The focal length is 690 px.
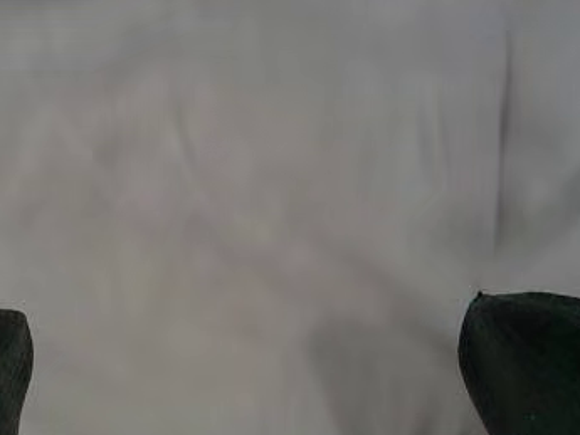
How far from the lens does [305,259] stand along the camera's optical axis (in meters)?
0.166

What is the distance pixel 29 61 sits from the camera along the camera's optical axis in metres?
0.228

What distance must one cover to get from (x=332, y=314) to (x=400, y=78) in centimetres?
6.7

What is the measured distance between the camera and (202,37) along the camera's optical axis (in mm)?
214

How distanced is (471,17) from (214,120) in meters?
0.073

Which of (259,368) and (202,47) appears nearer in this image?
(259,368)

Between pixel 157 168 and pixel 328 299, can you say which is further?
pixel 157 168

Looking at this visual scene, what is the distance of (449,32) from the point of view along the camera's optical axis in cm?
18.6

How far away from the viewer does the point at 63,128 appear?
0.687 feet

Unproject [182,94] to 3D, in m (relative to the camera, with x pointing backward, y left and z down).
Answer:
(-0.204, 0.032, -0.037)

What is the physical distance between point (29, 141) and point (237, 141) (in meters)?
0.071

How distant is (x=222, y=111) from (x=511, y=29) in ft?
0.254

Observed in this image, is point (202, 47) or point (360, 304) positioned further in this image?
point (202, 47)

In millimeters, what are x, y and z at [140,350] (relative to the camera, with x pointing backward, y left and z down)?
(-165, 37, 33)

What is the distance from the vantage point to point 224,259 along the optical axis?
0.564 ft

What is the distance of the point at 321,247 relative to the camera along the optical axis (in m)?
0.166

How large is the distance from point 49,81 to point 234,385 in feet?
0.416

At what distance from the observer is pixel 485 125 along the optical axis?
16.8 centimetres

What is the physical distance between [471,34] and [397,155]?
39mm

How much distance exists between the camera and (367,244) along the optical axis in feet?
0.534

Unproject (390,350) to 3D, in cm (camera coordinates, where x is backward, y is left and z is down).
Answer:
(-14.9, -2.1, 2.9)
